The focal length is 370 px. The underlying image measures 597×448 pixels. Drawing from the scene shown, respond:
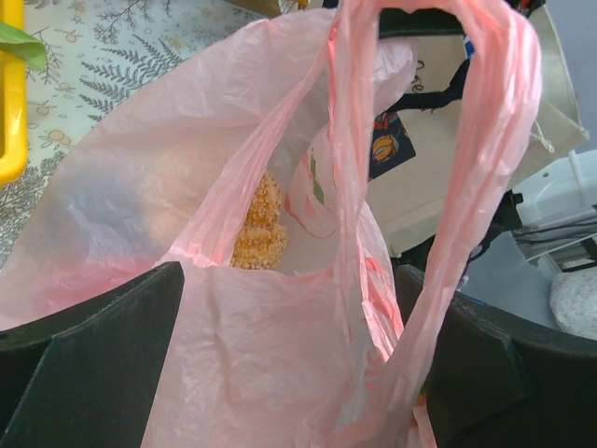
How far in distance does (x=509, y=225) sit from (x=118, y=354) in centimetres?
48.6

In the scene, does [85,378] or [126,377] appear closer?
[85,378]

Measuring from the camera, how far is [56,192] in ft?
0.807

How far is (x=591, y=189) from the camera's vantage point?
15.73 inches

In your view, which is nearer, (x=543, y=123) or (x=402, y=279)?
(x=402, y=279)

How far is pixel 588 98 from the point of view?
585mm

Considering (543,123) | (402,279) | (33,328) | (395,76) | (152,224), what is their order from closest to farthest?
(33,328) → (402,279) → (395,76) → (152,224) → (543,123)

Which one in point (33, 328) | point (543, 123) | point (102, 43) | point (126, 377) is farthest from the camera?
point (102, 43)

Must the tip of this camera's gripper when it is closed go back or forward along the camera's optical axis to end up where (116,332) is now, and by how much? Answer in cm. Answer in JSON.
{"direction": "back", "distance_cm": 5.3}

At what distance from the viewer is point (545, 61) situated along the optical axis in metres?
0.387

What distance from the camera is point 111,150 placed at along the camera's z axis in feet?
0.804

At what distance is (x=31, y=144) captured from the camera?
0.954 ft

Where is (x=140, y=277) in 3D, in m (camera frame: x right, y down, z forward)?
(-0.052, 0.017, 0.125)

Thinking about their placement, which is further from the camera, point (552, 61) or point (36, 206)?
point (552, 61)

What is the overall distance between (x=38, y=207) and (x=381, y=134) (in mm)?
300

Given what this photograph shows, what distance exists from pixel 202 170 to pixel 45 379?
19.6 cm

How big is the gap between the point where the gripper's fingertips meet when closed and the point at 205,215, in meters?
0.086

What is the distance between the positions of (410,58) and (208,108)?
0.408 feet

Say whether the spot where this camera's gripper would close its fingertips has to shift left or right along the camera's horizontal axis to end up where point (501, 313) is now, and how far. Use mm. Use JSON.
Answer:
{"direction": "right", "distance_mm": 56}

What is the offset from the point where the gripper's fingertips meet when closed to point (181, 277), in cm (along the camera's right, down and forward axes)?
(-4.5, 0.3, 0.6)

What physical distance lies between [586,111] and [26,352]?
2.565ft

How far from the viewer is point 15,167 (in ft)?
0.739

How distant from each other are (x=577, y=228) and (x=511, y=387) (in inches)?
31.54

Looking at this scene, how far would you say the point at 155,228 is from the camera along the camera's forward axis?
0.826 ft

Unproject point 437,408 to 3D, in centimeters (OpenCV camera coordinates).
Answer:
(4.4, 5.5, 10.9)

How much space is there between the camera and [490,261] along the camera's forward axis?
0.668m

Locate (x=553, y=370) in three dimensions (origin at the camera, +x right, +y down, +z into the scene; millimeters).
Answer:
(45, 24, 62)
